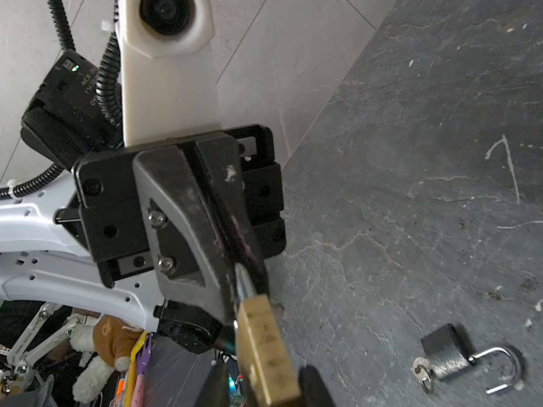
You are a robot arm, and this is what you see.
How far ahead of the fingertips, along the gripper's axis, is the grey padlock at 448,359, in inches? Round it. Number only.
5
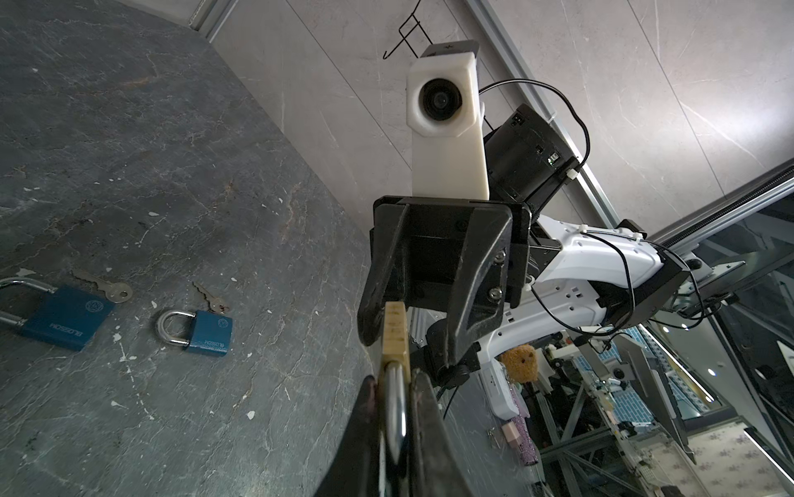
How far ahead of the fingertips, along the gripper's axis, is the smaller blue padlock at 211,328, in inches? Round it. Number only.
6
